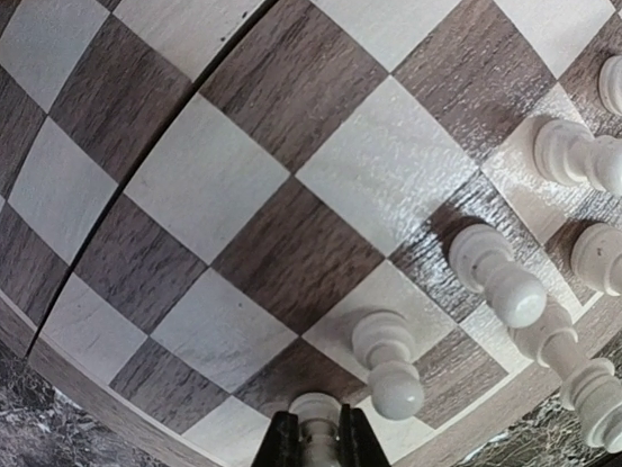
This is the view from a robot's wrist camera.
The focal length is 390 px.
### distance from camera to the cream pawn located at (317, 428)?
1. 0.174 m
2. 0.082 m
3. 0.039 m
2

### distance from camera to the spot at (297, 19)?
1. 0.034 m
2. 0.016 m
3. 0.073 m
3

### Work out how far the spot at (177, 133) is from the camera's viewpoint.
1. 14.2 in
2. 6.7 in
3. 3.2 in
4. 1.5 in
3

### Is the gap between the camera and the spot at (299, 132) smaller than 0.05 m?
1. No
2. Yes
1

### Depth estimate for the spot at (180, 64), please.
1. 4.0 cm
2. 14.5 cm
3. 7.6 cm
3

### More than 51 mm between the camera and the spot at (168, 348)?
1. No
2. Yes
2

